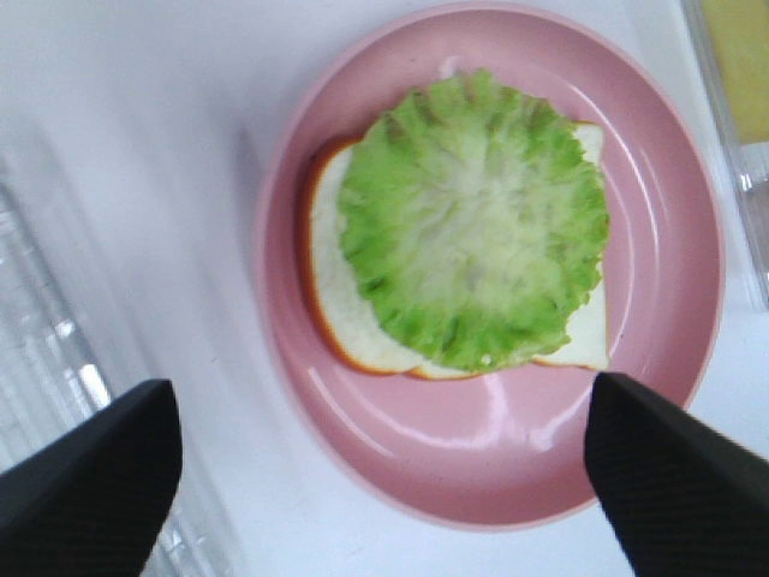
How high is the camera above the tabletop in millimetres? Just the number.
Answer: 237
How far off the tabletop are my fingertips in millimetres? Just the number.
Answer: 124
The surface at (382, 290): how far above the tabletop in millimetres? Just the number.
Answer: 30
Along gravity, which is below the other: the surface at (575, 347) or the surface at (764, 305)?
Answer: surface at (764, 305)
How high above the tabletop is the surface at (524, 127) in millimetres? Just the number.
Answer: 29
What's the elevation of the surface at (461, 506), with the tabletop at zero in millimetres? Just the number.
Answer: 22
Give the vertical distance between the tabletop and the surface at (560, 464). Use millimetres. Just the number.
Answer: 15
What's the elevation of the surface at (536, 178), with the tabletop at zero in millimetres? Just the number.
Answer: 30
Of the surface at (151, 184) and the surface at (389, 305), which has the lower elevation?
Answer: surface at (151, 184)
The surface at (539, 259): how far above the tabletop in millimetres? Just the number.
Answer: 31
